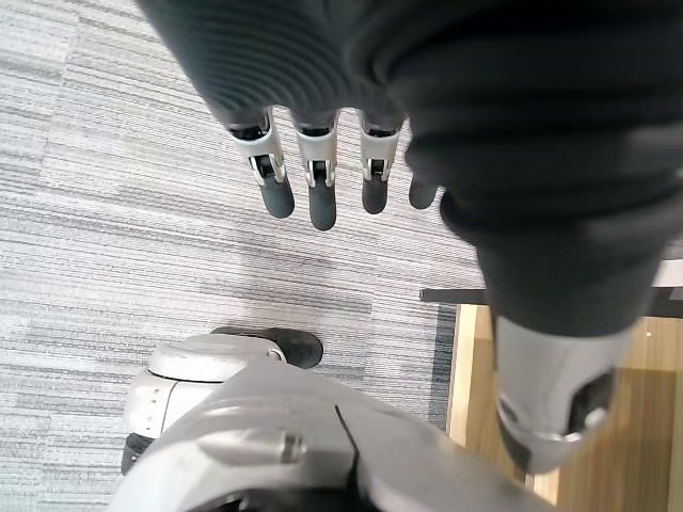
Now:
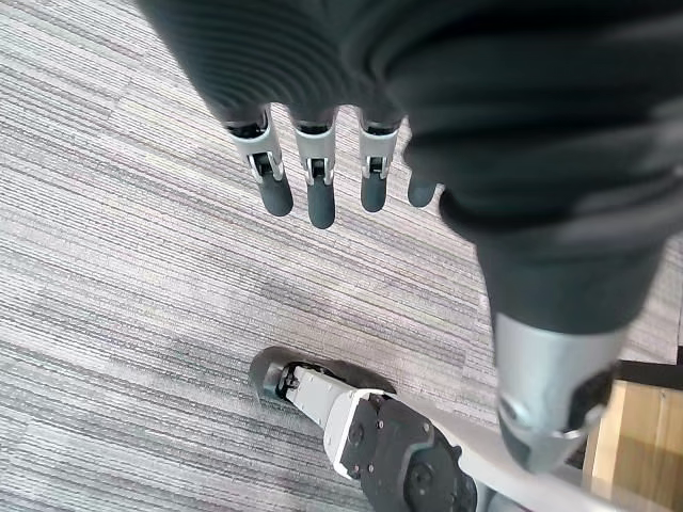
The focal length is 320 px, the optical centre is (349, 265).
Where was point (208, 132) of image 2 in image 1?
[123, 170]
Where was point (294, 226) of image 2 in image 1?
[215, 233]
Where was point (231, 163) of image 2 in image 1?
[150, 192]
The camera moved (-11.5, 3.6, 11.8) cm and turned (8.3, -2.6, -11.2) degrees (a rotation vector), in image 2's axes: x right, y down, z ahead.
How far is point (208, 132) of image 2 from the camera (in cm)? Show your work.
Same point in image 1: (123, 170)
Lens distortion: small
Corrected for the turn = (123, 170) rotated by (-8.3, 2.6, 11.2) degrees = (169, 183)
Shift in y = 183 - 132 = 51 px
Pixels from centre = 183 - 265 = -82 px
Depth = (focal length * move down - pixels from centre * move ahead) / shift = (320 * 3.6 - (-82) * 11.8) / 51 = (1152 - (-967.6)) / 51 = 2119.6 / 51 = 41.6 cm
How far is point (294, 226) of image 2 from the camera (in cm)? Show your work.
Same point in image 1: (215, 233)
Lens distortion: small
Corrected for the turn = (215, 233) rotated by (-8.3, 2.6, 11.2) degrees = (237, 256)
Shift in x = 237 - 294 = -57 px
Pixels from centre = 237 - 349 = -112 px
Depth = (focal length * move right - pixels from centre * move ahead) / shift = (320 * (-11.5) - (-112) * 11.8) / (-57) = (-3680 - (-1321.6)) / (-57) = -2358.4 / (-57) = 41.4 cm
